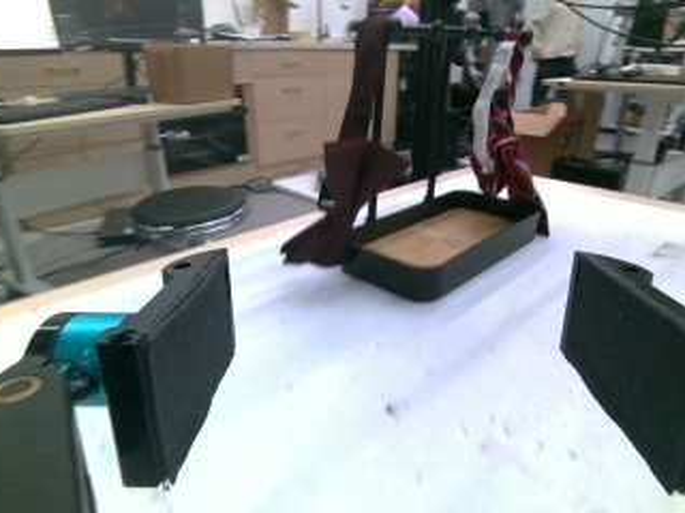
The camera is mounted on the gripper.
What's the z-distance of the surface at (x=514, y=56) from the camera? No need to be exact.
16 inches, roughly.
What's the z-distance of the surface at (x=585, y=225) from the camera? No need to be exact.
19 inches, roughly.
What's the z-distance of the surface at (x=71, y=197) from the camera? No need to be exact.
67 inches, roughly.
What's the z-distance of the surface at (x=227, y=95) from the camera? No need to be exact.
66 inches, roughly.
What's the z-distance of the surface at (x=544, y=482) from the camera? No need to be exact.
8 inches, roughly.
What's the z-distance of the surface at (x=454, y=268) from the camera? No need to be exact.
14 inches, roughly.
